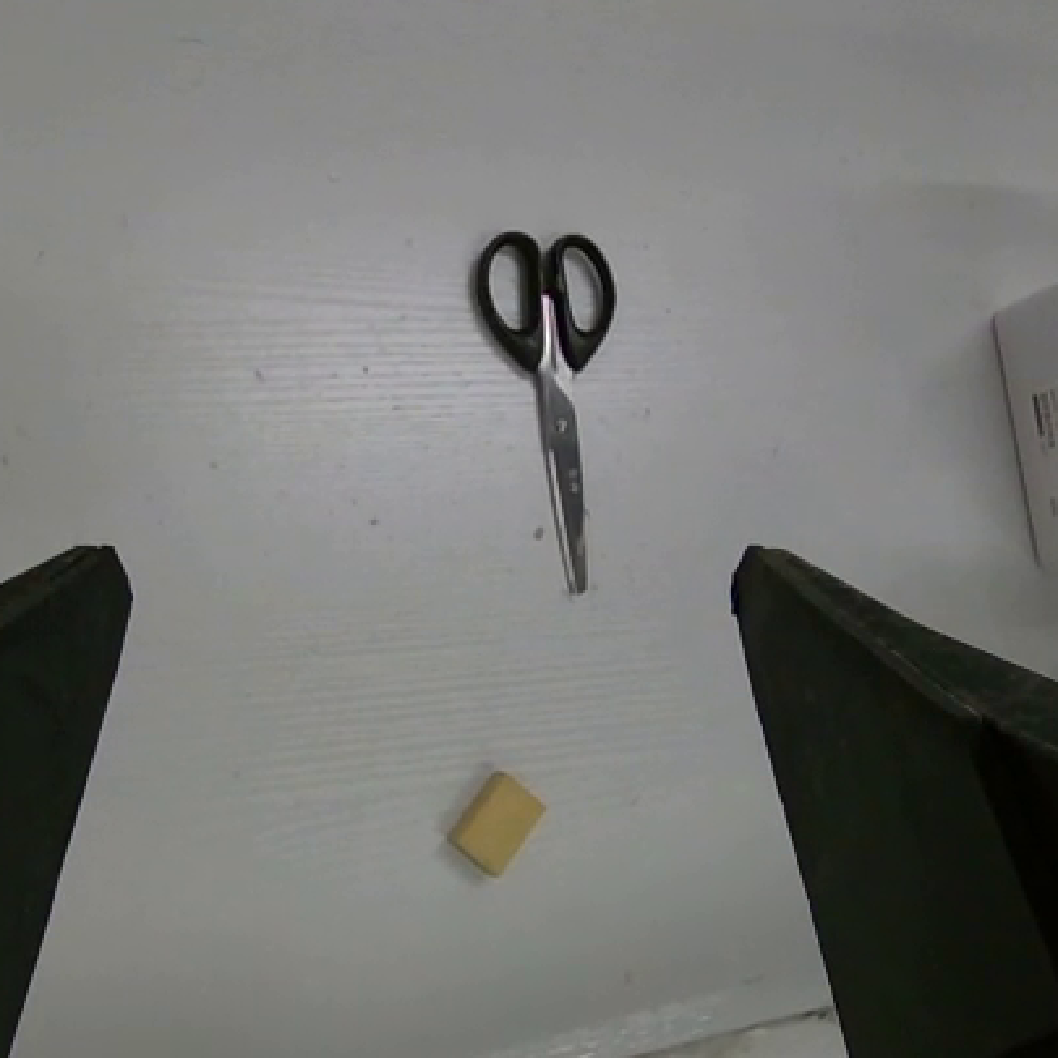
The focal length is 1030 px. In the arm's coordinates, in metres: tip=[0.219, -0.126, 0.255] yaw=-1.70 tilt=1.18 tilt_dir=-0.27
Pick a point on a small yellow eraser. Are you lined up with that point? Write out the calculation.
Small yellow eraser: at (502, 818)
Spot straight below the gripper: (238, 672)
Gap right in the picture: about 0.101 m
Gap up in the picture: about -0.053 m
Picture right, in the arm's axes = (cos(yaw), sin(yaw)) = (cos(-1.70), sin(-1.70)) = (-0.129, -0.992)
Picture up, in the arm's axes = (-sin(yaw), cos(yaw)) = (0.992, -0.129)
Move = gap right * picture right + gap up * picture up = 0.101 * (-0.129, -0.992) + (-0.053) * (0.992, -0.129) = (-0.066, -0.093) m
Goal = tip + move = (0.219, -0.126) + (-0.066, -0.093) = (0.153, -0.219) m
Length of the move = sqrt((-0.066)^2 + (-0.093)^2) = 0.114 m
Lined up (within 0.02 m)? 0.114 >= 0.02, so no
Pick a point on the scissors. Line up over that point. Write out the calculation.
Scissors: at (555, 432)
Spot straight below the gripper: (238, 672)
Gap right in the picture: about 0.128 m
Gap up in the picture: about 0.101 m
Picture right, in the arm's axes = (cos(yaw), sin(yaw)) = (cos(-1.70), sin(-1.70)) = (-0.129, -0.992)
Picture up, in the arm's axes = (-sin(yaw), cos(yaw)) = (0.992, -0.129)
Move = gap right * picture right + gap up * picture up = 0.128 * (-0.129, -0.992) + 0.101 * (0.992, -0.129) = (0.084, -0.140) m
Goal = tip + move = (0.219, -0.126) + (0.084, -0.140) = (0.303, -0.266) m
Length of the move = sqrt(0.084^2 + (-0.140)^2) = 0.163 m
Lined up before moving (within 0.02 m)? 0.163 >= 0.02, so no
